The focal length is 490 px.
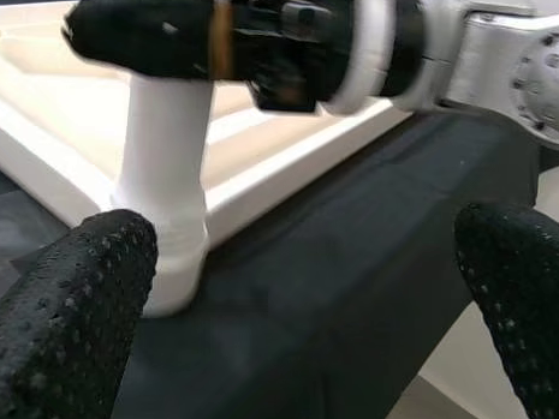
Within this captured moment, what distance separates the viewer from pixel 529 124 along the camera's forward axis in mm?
209

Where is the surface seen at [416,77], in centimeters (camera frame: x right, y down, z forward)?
(6.2, -6.0, 21.6)

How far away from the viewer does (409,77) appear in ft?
0.708

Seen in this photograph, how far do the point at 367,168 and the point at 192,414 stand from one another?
27.2 centimetres

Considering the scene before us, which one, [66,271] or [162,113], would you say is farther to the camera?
[162,113]

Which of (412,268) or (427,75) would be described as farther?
(412,268)

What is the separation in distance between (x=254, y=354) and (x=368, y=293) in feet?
0.290

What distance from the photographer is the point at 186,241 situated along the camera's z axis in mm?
237

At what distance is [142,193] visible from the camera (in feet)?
0.728

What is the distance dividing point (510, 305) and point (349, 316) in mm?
198

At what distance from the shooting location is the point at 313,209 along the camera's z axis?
1.162ft

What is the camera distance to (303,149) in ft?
1.159

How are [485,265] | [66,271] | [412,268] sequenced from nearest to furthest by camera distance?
[66,271] < [485,265] < [412,268]

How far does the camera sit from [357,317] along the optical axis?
277 mm

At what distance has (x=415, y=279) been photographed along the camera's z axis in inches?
12.79

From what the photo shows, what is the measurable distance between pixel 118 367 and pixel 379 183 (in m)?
0.350

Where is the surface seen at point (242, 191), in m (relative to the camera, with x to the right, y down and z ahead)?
(-0.023, -0.011, 0.296)

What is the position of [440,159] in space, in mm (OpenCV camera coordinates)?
(154, -49, 465)

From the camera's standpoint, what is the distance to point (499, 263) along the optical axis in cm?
8.7

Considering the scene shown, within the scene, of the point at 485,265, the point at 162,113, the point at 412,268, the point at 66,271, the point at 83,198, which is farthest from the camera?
the point at 412,268

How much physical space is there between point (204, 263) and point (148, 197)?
0.070 meters

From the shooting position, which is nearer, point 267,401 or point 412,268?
point 267,401

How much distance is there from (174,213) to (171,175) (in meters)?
0.020
